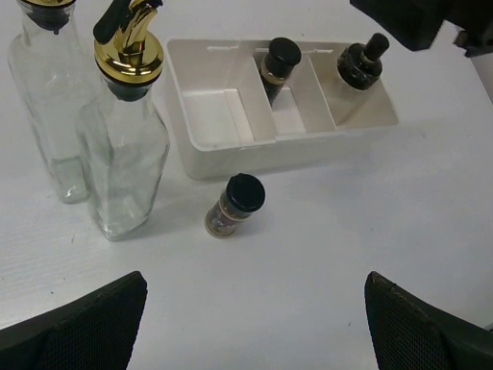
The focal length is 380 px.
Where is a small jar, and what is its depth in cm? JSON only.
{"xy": [243, 197], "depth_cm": 37.3}
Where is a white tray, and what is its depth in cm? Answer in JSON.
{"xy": [226, 125], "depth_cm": 51.0}
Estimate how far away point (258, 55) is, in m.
0.477
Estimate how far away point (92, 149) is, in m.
0.258
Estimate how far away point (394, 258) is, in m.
0.555
